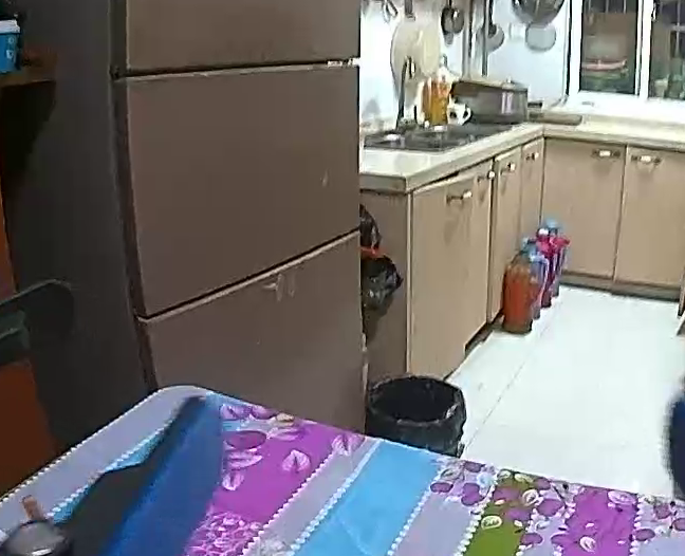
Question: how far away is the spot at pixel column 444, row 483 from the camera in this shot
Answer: ~60.6 centimetres

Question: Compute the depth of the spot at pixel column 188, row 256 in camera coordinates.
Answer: ~97.2 centimetres

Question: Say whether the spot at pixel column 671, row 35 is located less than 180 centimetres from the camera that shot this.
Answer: no

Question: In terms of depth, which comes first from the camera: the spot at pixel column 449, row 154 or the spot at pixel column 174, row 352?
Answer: the spot at pixel column 174, row 352

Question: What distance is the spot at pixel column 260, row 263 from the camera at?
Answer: ~111.3 centimetres

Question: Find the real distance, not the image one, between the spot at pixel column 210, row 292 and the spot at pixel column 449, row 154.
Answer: ~124.1 centimetres

